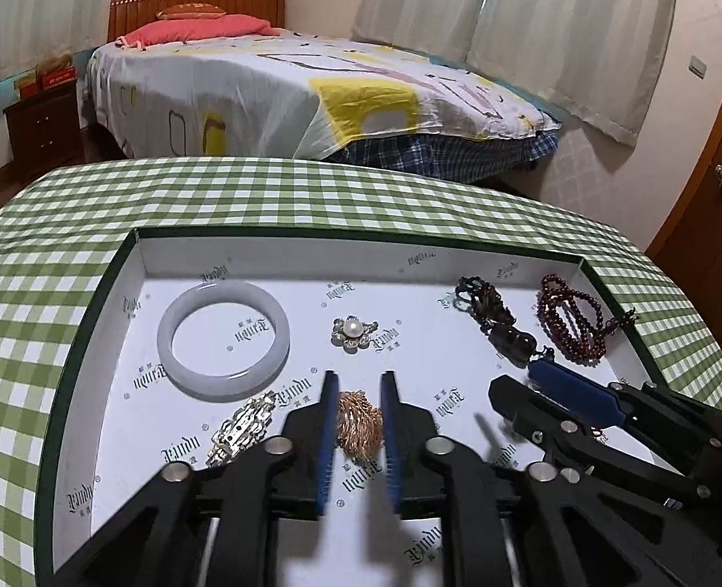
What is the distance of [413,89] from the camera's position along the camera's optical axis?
477 millimetres

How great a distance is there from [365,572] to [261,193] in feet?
1.014

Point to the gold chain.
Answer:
(358, 424)

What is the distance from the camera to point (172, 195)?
0.280 m

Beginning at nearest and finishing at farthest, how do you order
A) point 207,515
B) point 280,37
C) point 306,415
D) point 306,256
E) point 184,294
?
1. point 207,515
2. point 306,415
3. point 184,294
4. point 306,256
5. point 280,37

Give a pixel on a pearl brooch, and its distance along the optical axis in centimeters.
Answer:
(355, 332), 17.7 centimeters

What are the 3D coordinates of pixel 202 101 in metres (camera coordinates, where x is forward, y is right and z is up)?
(0.486, -0.288, 0.351)

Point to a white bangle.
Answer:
[223,341]

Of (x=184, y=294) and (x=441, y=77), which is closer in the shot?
(x=184, y=294)

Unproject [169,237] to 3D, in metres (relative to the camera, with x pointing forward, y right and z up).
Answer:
(0.168, -0.110, 0.033)

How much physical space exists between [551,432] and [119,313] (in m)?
0.207

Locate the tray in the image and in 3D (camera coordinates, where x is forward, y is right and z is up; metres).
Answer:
(89, 329), at (0.114, -0.123, -0.016)

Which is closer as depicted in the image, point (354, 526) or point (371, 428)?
point (354, 526)

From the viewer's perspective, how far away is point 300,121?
1.221 feet

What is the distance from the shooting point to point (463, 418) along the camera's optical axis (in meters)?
0.156

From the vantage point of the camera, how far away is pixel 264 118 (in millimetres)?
411

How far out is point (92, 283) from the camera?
0.168m

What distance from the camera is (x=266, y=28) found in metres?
1.525

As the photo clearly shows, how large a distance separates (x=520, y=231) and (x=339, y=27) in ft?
7.481

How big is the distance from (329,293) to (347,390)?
0.212 feet

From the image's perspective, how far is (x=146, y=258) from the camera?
0.171m
